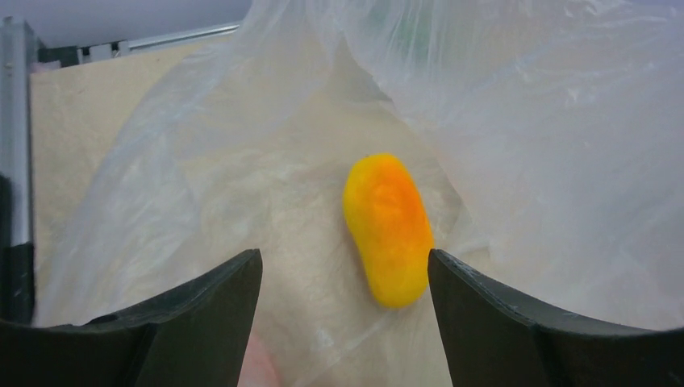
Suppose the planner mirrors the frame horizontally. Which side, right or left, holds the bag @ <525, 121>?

left

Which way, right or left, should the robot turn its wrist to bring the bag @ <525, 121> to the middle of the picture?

right

